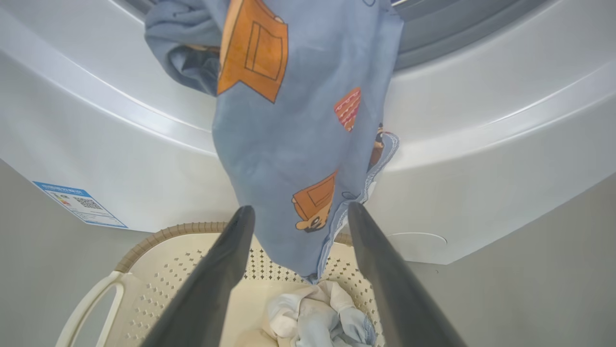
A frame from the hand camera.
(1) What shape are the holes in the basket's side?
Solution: Small and round
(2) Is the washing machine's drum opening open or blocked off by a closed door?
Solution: The drum opening is open, with cloth hanging out of it.
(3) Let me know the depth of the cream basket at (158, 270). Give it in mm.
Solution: 255 mm
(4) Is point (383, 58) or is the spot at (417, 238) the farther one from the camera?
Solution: the spot at (417, 238)
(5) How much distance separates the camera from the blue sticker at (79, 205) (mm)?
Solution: 294 mm
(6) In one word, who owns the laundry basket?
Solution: Unknown
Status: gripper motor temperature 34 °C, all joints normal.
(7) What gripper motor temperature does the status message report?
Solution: The gripper motor temperature is reported as 34 °C.
